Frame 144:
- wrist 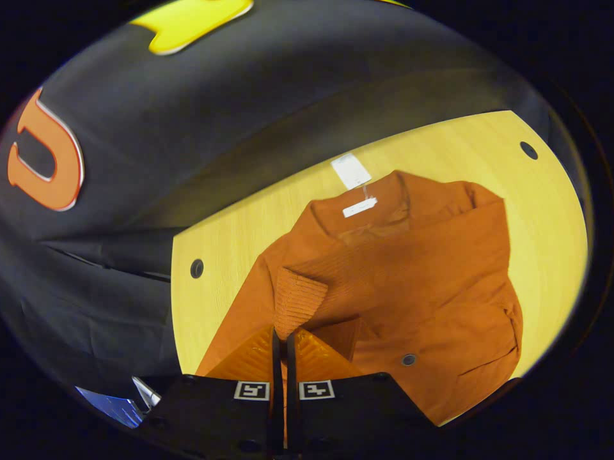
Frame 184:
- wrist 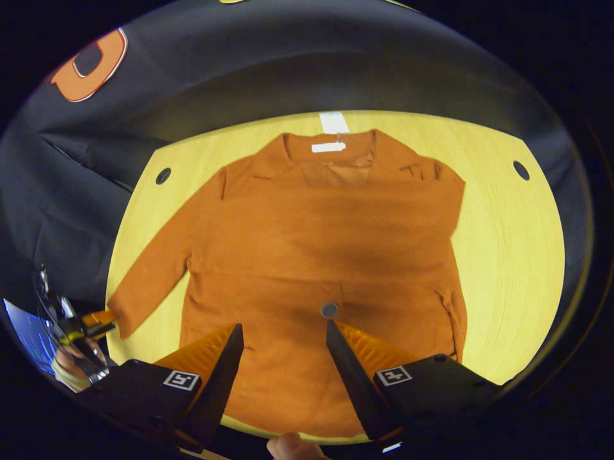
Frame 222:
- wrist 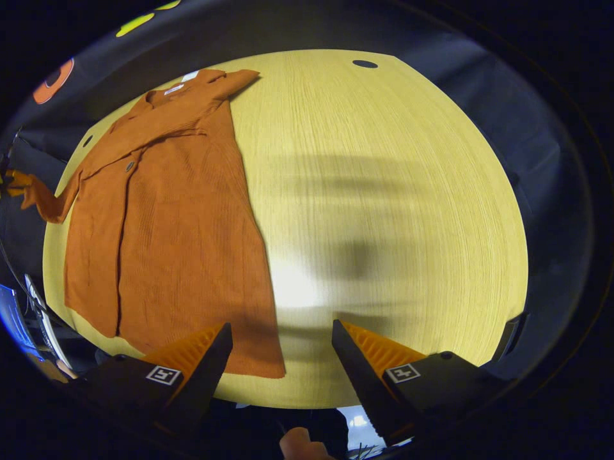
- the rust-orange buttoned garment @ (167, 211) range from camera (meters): 0.202
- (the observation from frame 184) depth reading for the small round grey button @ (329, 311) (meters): 0.236
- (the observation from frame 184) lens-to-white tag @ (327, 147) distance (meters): 0.339
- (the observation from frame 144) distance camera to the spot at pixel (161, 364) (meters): 0.656
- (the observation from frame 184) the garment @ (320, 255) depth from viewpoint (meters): 0.257
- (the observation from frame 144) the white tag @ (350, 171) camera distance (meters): 0.386
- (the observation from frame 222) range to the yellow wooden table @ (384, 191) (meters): 0.200
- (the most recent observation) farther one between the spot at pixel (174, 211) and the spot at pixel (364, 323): spot at pixel (174, 211)
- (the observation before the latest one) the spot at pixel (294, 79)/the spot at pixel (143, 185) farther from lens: spot at pixel (143, 185)
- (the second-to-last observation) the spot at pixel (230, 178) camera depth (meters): 0.356
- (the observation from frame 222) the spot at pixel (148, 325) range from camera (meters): 0.162
